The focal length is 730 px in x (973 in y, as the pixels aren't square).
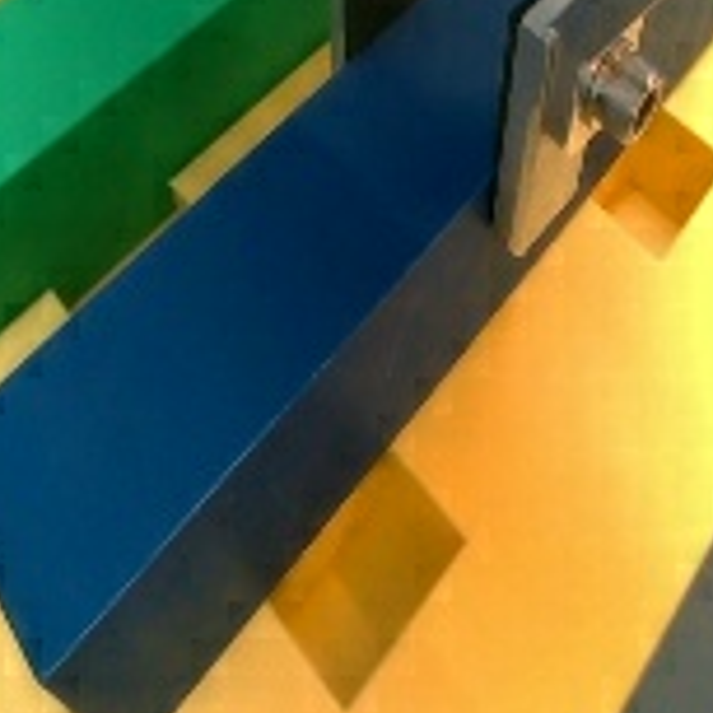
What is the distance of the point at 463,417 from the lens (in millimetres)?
151

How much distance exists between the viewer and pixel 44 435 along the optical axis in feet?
0.36

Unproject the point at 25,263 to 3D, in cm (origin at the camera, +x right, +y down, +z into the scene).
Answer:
(-7.0, -1.5, 15.8)

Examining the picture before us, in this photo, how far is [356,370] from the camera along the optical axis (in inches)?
4.77

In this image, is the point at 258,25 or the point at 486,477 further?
the point at 258,25

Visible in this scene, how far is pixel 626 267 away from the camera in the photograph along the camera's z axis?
0.16 m

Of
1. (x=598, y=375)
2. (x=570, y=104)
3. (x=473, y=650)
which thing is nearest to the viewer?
(x=570, y=104)

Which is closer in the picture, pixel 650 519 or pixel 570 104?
pixel 570 104

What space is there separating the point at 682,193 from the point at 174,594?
0.15 metres

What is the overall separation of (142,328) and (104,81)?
0.192 ft

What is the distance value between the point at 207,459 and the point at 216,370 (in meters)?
0.01

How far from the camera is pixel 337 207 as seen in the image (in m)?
0.13

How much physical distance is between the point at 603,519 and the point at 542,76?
0.07 metres

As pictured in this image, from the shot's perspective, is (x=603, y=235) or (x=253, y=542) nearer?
(x=253, y=542)

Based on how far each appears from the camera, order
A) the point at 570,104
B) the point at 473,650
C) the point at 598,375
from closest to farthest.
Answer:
the point at 570,104 < the point at 473,650 < the point at 598,375

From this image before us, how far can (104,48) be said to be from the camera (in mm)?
158

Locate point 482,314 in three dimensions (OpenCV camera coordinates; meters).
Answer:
(0.027, -0.007, 0.154)

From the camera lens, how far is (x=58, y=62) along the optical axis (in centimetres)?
15.6

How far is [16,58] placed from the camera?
6.18 inches

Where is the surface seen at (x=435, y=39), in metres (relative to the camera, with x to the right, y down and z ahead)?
(0.016, -0.048, 0.144)

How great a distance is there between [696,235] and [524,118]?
0.08m

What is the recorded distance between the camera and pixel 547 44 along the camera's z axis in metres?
0.10

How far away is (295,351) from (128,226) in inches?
3.09
